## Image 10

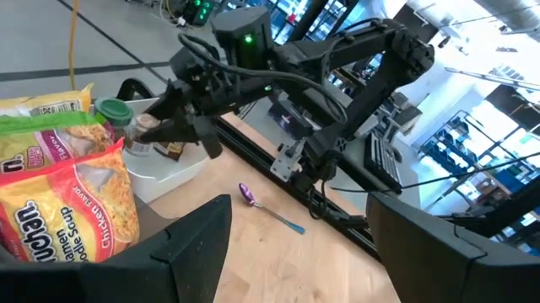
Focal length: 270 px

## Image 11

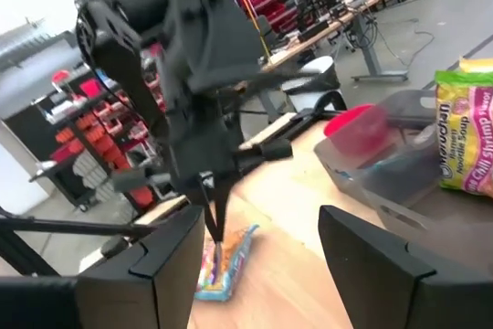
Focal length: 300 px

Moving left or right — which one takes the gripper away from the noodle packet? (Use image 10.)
right

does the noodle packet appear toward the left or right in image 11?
right

